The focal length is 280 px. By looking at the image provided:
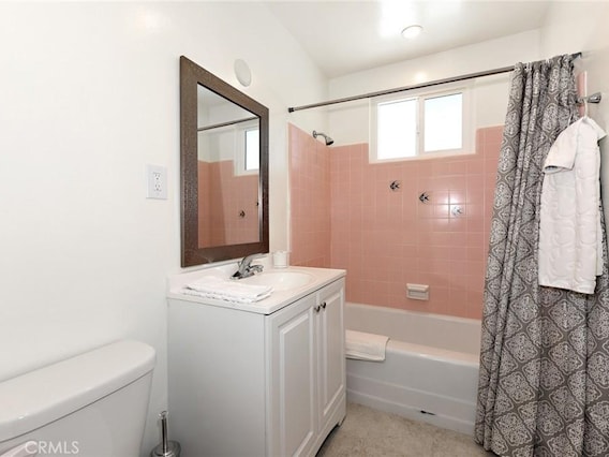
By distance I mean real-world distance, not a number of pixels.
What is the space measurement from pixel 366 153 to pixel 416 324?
159 cm

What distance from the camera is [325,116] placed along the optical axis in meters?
2.71

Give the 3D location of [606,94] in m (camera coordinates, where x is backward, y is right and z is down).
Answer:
(-1.09, 1.22, -0.54)

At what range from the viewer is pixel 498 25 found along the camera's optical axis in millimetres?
1982

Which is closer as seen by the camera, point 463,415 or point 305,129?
point 463,415

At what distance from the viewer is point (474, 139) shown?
2.23 metres

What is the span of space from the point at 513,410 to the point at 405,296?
3.95 ft

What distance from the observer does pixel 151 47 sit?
1148mm

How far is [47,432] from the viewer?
25.6 inches

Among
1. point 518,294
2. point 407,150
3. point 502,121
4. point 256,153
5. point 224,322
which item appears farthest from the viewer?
point 407,150

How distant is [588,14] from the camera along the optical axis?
1241 millimetres

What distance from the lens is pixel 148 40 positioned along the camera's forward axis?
1133mm

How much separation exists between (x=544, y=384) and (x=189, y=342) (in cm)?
160

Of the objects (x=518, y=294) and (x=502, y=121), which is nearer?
(x=518, y=294)

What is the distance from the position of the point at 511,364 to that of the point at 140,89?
2010 millimetres

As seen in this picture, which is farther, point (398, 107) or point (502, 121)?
point (398, 107)

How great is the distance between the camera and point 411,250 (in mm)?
2457

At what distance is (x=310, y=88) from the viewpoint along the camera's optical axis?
8.03ft

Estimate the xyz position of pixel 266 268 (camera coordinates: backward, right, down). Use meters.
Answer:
(-1.81, -0.24, 0.26)

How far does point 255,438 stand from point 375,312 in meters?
1.75

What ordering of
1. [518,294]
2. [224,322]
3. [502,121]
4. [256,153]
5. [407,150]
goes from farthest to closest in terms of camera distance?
[407,150] > [502,121] > [256,153] > [518,294] > [224,322]

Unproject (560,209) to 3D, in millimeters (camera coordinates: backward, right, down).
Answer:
(-1184, 1116, -81)

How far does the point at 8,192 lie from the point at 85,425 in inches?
24.7
